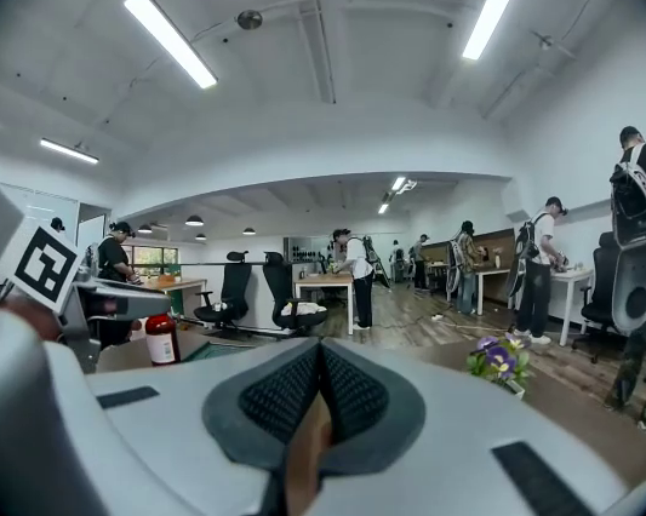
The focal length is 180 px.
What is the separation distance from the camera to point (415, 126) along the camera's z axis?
2114mm

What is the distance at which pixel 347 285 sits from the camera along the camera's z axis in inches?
93.86

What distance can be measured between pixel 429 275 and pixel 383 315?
307.7 cm

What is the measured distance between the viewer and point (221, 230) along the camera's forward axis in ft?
19.923

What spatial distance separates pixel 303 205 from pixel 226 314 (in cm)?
439.5

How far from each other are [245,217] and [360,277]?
4973 mm

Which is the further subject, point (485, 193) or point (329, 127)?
point (485, 193)

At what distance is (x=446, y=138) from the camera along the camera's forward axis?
2.048 m

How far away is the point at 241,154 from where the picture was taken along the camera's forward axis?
2.487 m

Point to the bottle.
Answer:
(161, 339)

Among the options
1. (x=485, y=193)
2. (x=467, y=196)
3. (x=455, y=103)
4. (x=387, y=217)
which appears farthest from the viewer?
(x=387, y=217)

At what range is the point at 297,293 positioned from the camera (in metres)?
2.503

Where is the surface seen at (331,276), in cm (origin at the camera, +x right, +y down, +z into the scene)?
(13.9, 31.1, 300.4)

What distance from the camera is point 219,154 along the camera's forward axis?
254.3cm

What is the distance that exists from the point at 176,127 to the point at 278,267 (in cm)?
355.8

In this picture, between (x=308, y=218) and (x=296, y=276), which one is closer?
(x=296, y=276)

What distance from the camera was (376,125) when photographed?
220.1 centimetres

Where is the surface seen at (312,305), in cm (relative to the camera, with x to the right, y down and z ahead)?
(-12.7, 55.8, 209.9)
